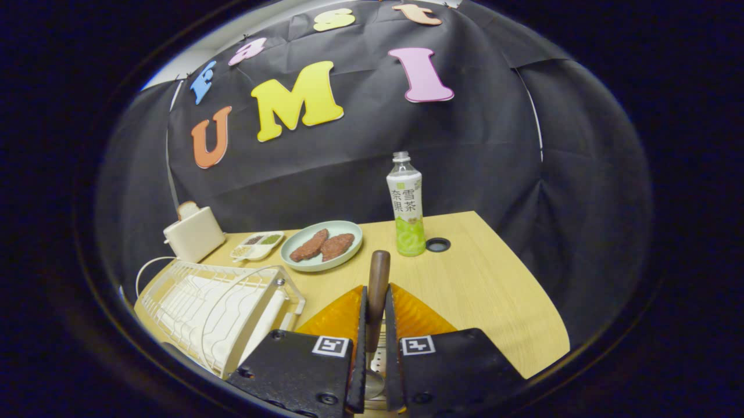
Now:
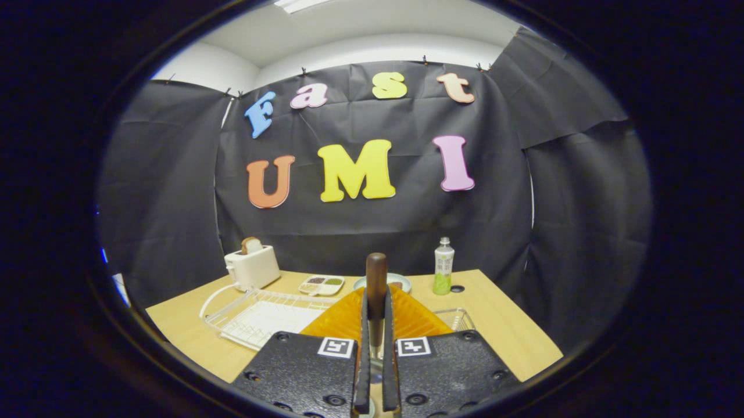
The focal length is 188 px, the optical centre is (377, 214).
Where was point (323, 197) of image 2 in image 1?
[260, 137]
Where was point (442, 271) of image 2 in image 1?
[403, 214]
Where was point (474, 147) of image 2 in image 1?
[447, 60]
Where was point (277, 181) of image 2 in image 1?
[217, 135]
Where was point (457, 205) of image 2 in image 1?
[433, 122]
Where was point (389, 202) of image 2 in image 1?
[337, 126]
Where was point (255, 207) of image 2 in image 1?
[201, 169]
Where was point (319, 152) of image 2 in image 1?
[253, 92]
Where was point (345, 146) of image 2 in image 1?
[280, 78]
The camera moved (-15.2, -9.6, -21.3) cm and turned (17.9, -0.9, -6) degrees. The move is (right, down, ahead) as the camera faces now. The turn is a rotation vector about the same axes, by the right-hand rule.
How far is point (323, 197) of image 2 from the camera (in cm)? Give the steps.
In image 1: (260, 137)
Lens distortion: too large to triangulate
Estimated depth: about 83.2 cm
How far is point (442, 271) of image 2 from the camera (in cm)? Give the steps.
In image 1: (403, 214)
Lens distortion: too large to triangulate
Estimated depth: about 52.6 cm
